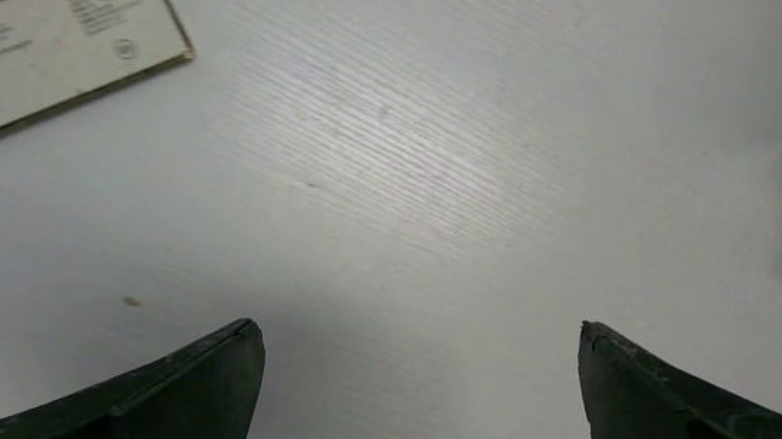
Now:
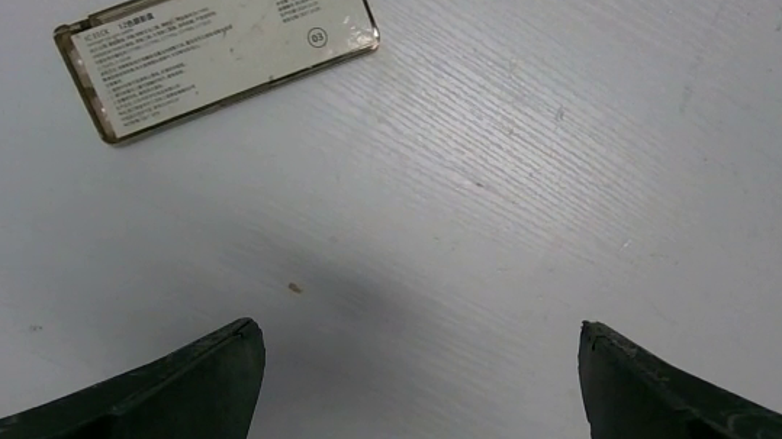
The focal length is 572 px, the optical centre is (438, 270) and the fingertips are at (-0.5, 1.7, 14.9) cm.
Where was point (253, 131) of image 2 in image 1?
[68, 147]
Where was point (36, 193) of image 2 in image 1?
out of view
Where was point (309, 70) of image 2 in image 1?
[121, 82]
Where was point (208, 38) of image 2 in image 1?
[6, 53]
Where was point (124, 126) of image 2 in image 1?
out of view
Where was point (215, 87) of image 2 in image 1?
[20, 103]
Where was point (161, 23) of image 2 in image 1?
out of view
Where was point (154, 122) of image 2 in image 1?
out of view
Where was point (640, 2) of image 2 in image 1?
[448, 3]
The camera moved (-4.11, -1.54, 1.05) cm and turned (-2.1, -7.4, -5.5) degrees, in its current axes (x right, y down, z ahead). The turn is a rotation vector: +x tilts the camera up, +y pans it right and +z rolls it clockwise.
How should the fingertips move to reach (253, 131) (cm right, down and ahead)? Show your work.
Same point in image 1: (68, 147)
Lens distortion: small
Corrected for the turn = (68, 147) rotated by (2.1, 7.4, 5.5) degrees = (176, 105)
Parallax in x = 176 - 253 = -77 px
Pixels from centre = 176 - 438 = -262 px
Depth = (focal length * move right - pixels from centre * move ahead) / parallax = (572 * (-4.11) - (-262) * 1.05) / (-77) = (-2350.92 - (-275.1)) / (-77) = -2075.82 / (-77) = 27.0 cm
Right of the camera = (x - centre x) * depth / focal length = (253 - 438) * 27.0 / 572 = -8.7 cm
Down from the camera = (y - centre y) * depth / focal length = (131 - 270) * 27.0 / 572 = -6.6 cm
From the fingertips = (right, down, depth) - fingertips = (-8.7, -6.6, 27.0) - (-0.5, 1.7, 14.9) = (-8.2, -8.3, 12.1) cm
Is that point where the fingertips would close? no
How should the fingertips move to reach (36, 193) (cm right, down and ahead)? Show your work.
Same point in image 1: out of view, so can't triangulate
Estimated depth: about 25.4 cm
Right of the camera: about -18.1 cm
Down from the camera: about -3.5 cm
From the fingertips = (right, down, depth) - fingertips = (-18.1, -3.5, 25.4) - (-0.5, 1.7, 14.9) = (-17.6, -5.2, 10.5) cm
Is that point where the fingertips would close? no
